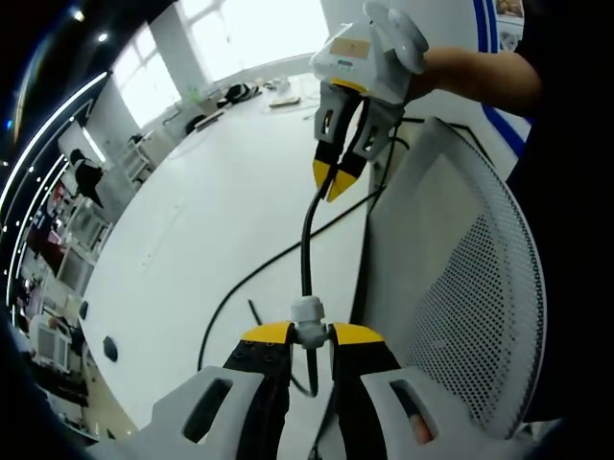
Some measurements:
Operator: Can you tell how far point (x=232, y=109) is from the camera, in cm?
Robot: About 117.2cm from the camera.
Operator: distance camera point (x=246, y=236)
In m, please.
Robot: 0.437m from the camera.
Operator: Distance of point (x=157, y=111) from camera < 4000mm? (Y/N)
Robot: Y
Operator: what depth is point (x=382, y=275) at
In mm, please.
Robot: Its depth is about 300mm.
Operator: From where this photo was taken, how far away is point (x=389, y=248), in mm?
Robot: Approximately 295mm.
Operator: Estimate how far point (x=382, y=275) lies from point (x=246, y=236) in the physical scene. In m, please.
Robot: Looks like 0.295m.
